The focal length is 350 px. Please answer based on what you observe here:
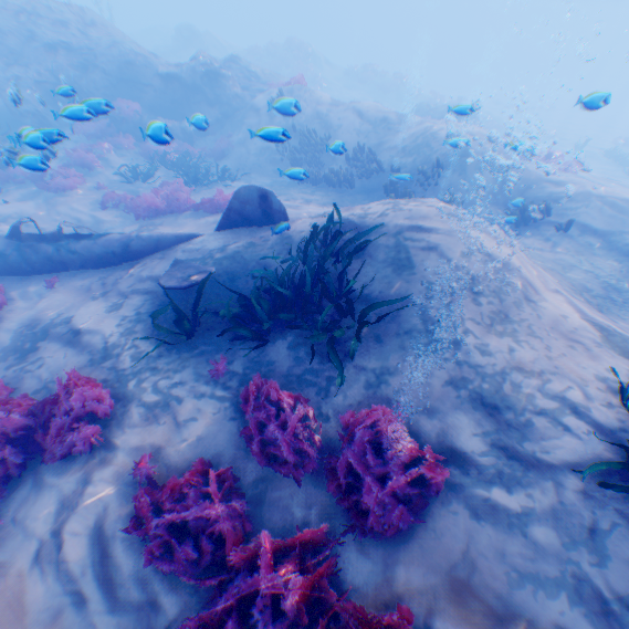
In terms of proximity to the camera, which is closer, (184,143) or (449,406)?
(449,406)

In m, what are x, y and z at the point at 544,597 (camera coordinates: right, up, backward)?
(2.12, -2.61, -3.27)

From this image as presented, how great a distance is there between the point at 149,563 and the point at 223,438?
1.50m

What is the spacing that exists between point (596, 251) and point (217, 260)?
10.7 meters

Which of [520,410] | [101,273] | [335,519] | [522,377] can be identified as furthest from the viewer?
[101,273]

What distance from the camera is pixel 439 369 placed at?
4.94 metres

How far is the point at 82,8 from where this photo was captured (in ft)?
67.1

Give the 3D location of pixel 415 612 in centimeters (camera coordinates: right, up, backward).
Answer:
(96, -285, -339)

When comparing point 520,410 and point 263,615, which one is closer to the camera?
point 263,615

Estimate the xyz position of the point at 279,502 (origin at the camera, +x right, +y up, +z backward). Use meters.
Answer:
(-0.42, -2.25, -4.25)

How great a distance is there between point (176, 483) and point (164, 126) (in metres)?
6.22

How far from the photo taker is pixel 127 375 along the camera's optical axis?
5549 mm

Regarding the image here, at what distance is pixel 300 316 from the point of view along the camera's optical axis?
578 centimetres

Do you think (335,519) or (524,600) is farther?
(335,519)

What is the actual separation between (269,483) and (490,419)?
287 cm

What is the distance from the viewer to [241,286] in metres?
6.82

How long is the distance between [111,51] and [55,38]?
2.86 m

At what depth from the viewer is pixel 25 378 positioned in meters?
6.16

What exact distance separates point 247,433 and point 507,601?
3228 millimetres

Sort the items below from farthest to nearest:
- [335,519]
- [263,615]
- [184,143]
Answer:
[184,143], [335,519], [263,615]

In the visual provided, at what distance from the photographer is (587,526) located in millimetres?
3549

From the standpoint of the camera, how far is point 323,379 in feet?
16.9

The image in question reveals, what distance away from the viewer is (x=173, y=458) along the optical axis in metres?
4.59
